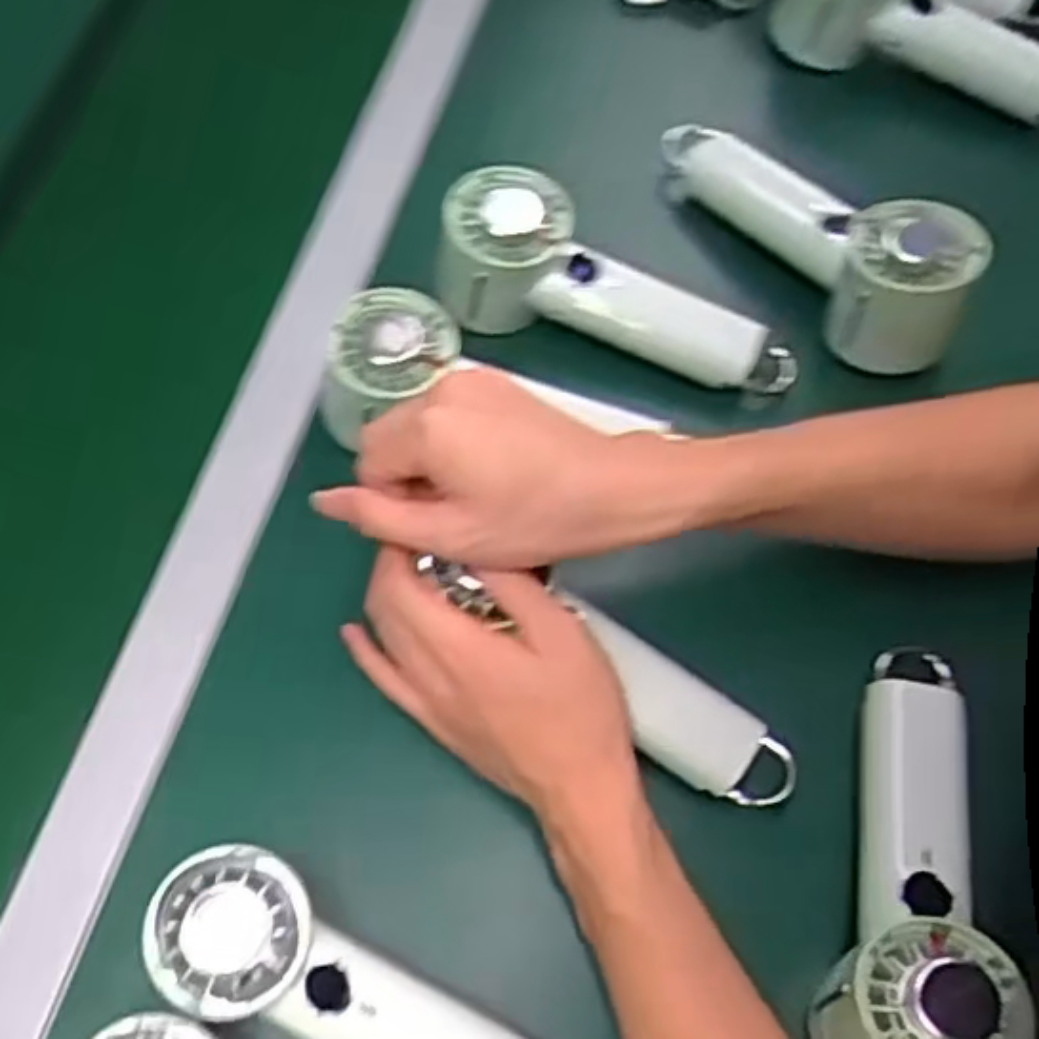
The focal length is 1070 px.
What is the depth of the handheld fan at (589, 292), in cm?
58.4
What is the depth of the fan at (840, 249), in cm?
58.3
